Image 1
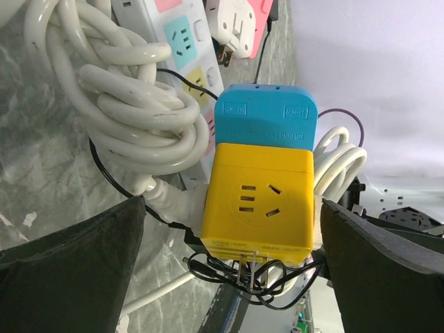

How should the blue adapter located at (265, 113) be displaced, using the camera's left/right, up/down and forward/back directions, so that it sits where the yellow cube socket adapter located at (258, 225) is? 0.006 meters to the left, 0.062 meters down, 0.028 meters back
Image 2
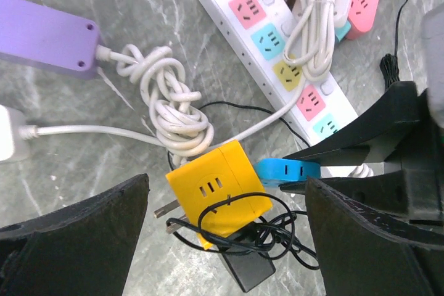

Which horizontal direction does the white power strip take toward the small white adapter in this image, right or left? left
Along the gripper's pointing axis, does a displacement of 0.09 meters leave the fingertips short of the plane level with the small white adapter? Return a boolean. false
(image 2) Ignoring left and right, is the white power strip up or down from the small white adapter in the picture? up
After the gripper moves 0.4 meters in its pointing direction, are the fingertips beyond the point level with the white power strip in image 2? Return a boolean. true
